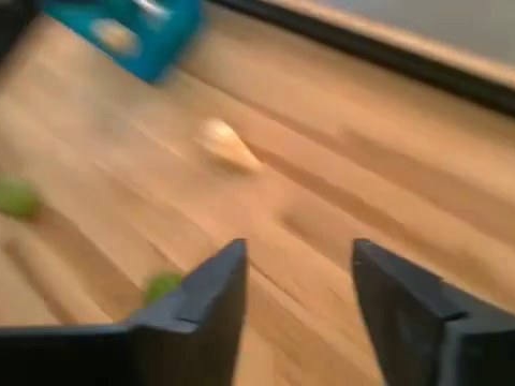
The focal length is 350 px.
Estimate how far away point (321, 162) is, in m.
0.335
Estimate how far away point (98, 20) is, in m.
0.427
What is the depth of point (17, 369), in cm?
3.5
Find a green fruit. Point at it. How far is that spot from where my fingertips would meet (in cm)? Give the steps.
Where the fingertips would meet: at (307, 252), depth: about 10.9 cm
Green fruit: at (15, 196), depth: about 41.1 cm
Forward = object depth - fingertip depth = 41.1 - 10.9 = 30.2 cm
Right of the fingertips: about -31.9 cm
Down from the fingertips: about -1.5 cm
Distance = sqrt(forward^2 + right^2 + down^2) = sqrt(30.2^2 + (-31.9)^2 + (-1.5)^2) = 44.0 cm
